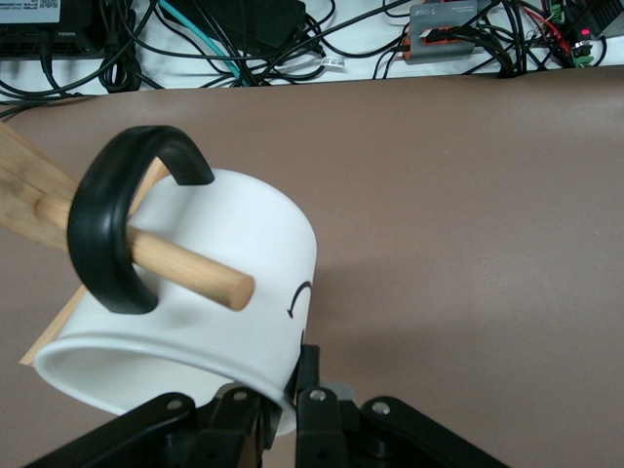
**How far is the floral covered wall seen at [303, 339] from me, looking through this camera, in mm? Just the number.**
Floral covered wall not found

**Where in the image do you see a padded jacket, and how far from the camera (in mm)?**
Not in frame

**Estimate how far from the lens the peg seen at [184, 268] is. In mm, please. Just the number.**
115

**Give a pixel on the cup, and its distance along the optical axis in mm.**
[205, 336], 119 mm

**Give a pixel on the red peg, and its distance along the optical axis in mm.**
No red peg in view

